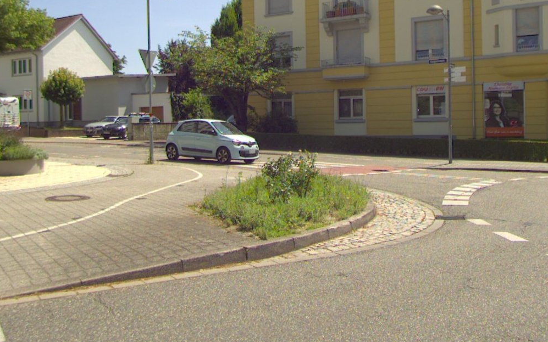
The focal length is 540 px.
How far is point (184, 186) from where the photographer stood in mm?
10894

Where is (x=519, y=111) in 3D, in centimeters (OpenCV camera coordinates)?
(1231, -292, 2765)

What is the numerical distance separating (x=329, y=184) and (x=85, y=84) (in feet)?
122

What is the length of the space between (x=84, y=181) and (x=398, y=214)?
6.47 metres

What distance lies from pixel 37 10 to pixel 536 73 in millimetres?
24694

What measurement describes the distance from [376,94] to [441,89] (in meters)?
3.51

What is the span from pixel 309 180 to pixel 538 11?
21.3 meters

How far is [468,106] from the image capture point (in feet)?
93.8

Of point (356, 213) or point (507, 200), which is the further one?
point (507, 200)

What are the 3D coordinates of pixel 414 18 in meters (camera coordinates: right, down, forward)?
(7.75, -8.12, 29.59)

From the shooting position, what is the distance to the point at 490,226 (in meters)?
8.15

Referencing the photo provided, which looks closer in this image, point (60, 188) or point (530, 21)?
point (60, 188)

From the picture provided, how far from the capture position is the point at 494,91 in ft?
110

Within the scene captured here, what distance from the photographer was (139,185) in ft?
35.6

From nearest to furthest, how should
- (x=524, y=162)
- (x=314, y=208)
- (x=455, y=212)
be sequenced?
1. (x=314, y=208)
2. (x=455, y=212)
3. (x=524, y=162)

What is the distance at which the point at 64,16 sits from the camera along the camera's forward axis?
153 ft

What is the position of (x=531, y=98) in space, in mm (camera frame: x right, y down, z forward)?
(12742, -3496, 27146)

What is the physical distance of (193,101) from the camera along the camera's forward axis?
41.0 m

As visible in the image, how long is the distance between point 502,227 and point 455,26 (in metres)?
22.9

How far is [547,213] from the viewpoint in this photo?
9.29 metres

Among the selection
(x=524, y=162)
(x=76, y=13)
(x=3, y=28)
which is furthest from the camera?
(x=76, y=13)

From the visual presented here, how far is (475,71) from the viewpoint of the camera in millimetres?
28238

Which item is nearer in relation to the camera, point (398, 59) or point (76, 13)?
point (398, 59)
